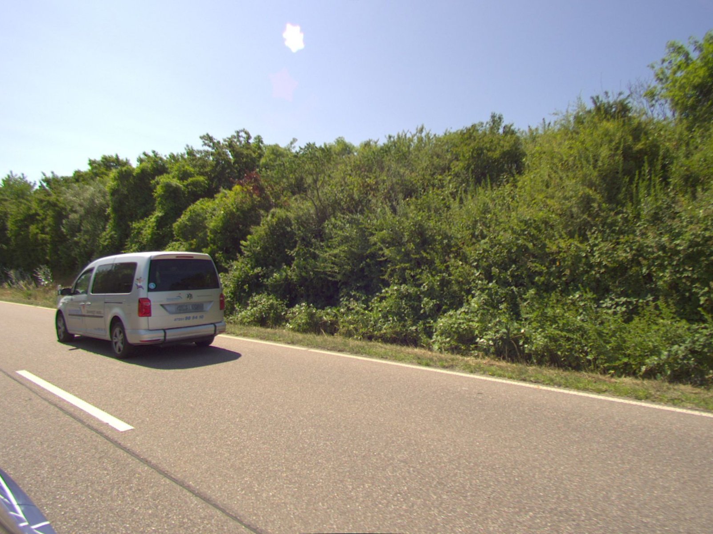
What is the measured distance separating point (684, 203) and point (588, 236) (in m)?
1.79

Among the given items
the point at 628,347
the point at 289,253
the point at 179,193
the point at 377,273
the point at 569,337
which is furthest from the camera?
the point at 179,193

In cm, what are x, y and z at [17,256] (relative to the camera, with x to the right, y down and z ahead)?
(-2722, -86, 3576)

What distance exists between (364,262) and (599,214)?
18.3 ft

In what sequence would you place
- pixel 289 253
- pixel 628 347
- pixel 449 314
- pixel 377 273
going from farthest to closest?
pixel 289 253 → pixel 377 273 → pixel 449 314 → pixel 628 347

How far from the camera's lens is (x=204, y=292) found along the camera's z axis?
20.1ft

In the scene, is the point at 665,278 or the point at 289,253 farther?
the point at 289,253

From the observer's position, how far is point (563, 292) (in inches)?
360

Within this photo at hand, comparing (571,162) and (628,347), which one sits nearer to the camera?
(628,347)

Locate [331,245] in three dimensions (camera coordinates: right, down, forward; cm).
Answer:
(-75, -63, 1328)

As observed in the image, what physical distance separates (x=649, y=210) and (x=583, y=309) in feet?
7.38

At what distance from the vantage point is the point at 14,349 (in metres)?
8.86

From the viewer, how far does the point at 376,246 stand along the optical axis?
12.0 metres

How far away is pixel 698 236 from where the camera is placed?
759cm

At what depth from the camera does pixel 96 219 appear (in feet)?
88.6

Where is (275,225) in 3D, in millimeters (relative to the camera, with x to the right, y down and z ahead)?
(-2750, -1374, 15114)

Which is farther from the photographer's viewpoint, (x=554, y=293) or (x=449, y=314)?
(x=449, y=314)

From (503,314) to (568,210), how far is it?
281 cm

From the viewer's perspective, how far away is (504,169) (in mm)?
13175

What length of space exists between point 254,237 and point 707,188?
12366mm

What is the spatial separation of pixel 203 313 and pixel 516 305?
6253mm

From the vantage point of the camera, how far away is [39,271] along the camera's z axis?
109 feet

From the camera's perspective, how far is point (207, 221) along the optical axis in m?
18.6
